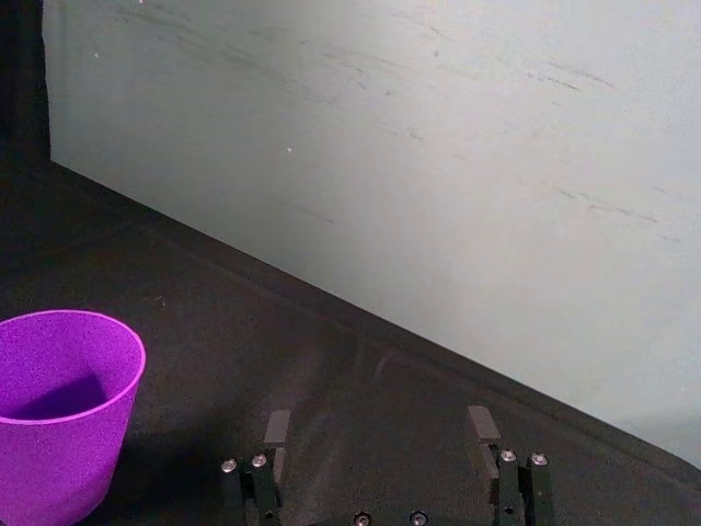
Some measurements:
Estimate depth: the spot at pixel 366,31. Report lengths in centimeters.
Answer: Around 60.6cm.
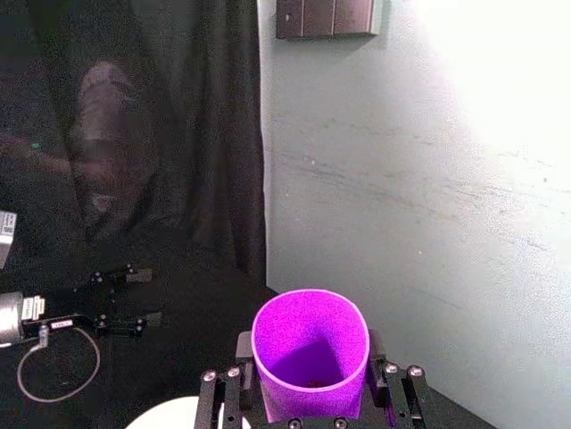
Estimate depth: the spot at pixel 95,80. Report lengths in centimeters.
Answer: Around 75.3cm.
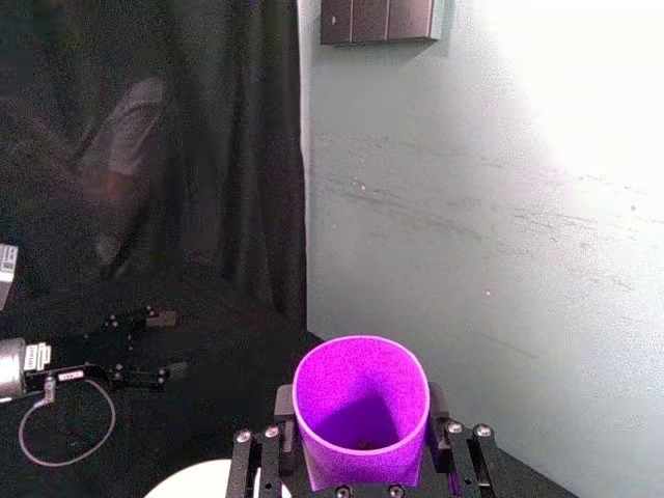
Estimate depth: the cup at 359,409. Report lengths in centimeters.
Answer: Around 16.5cm.
